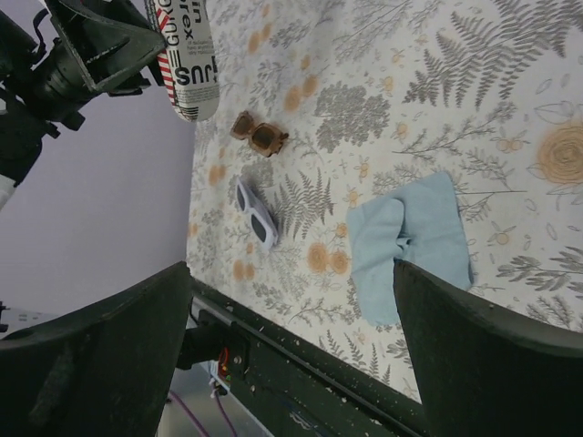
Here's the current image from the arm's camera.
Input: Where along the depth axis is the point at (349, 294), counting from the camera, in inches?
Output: 16.6 in
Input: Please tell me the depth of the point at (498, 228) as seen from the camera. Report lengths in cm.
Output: 29.2 cm
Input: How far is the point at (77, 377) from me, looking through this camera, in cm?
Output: 7.0 cm
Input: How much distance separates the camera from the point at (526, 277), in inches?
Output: 10.8 in
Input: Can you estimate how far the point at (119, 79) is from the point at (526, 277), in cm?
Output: 39.0 cm
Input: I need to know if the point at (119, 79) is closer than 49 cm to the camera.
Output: Yep
